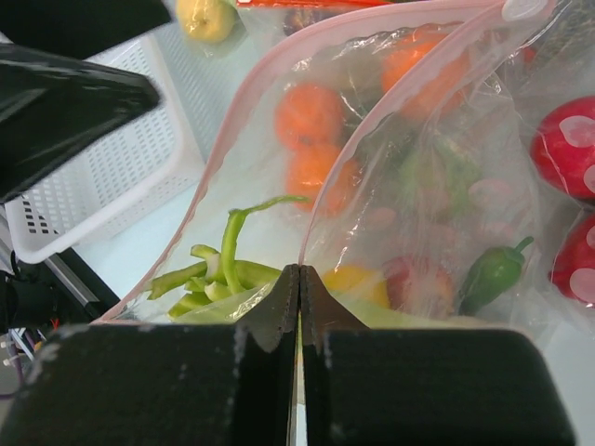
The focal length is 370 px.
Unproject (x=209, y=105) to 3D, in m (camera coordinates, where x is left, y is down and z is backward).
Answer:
(0.148, -0.158, -0.495)

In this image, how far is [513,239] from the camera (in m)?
0.34

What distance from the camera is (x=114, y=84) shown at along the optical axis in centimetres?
12.2

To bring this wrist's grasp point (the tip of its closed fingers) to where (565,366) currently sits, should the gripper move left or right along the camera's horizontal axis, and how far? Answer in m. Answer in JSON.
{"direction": "right", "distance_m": 0.022}

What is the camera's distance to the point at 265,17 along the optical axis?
0.34 metres

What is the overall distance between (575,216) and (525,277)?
0.222ft

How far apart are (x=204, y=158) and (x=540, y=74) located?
0.38 meters

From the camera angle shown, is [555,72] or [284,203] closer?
[555,72]

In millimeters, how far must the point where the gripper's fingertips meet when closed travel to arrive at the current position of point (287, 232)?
269

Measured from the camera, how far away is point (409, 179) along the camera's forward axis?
34.9 cm

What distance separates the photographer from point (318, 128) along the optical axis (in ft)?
1.17

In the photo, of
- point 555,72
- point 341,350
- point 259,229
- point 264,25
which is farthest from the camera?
point 259,229

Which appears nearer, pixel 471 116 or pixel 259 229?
pixel 471 116

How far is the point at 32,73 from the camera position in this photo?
11.2 cm

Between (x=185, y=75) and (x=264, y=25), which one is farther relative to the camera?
(x=185, y=75)

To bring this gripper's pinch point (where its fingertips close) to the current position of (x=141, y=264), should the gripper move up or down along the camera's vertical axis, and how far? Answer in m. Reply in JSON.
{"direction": "down", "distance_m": 0.045}

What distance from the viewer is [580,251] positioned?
270mm

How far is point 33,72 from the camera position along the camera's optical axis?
11.1 cm

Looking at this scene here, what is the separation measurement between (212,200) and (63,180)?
0.25m

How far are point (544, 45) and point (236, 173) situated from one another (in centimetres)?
33.3

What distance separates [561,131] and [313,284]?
25.6 cm

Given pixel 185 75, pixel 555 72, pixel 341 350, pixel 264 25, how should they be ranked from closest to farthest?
pixel 341 350
pixel 555 72
pixel 264 25
pixel 185 75

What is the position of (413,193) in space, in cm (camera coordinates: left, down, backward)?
(-9.5, -2.5, -35.0)

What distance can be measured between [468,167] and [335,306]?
296mm

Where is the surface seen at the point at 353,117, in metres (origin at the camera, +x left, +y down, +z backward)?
(-0.039, -0.102, -0.362)

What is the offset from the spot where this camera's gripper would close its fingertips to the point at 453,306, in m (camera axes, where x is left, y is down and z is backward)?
(-0.128, 0.064, -0.179)

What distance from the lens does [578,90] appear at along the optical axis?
0.30 metres
